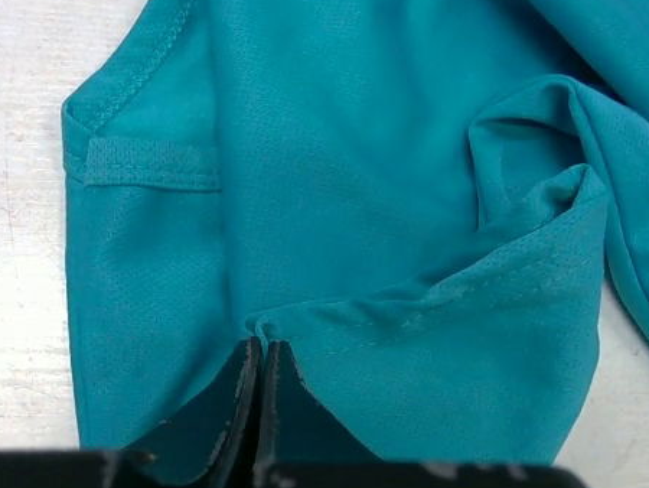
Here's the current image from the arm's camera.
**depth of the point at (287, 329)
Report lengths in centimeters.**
The depth is 16.1 centimeters.

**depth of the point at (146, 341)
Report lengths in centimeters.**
The depth is 14.9 centimeters.

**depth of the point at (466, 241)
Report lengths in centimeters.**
The depth is 18.0 centimeters.

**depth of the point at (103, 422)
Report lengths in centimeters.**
The depth is 14.2 centimeters.

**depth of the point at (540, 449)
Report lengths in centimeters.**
The depth is 17.0 centimeters.

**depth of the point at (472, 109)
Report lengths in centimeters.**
The depth is 19.8 centimeters.

